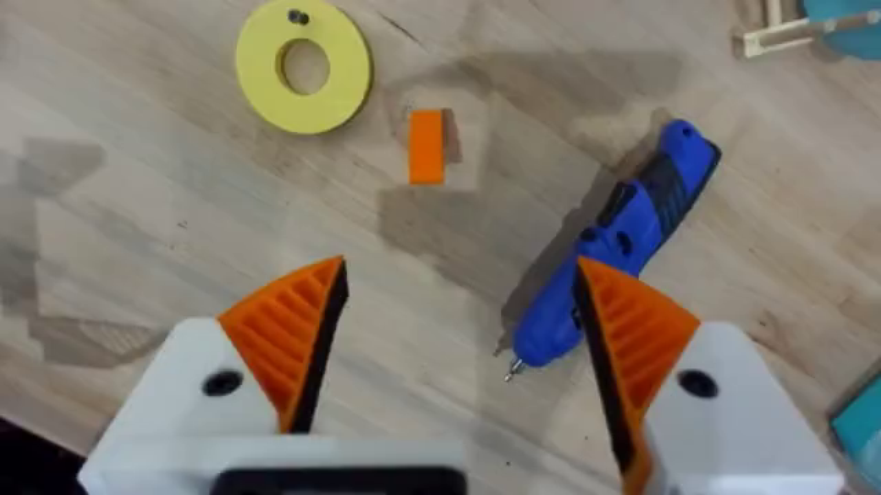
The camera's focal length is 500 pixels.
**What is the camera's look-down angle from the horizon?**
about 73°

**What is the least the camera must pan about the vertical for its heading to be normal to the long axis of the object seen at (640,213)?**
about 55°

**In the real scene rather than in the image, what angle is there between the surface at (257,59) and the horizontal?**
about 0°

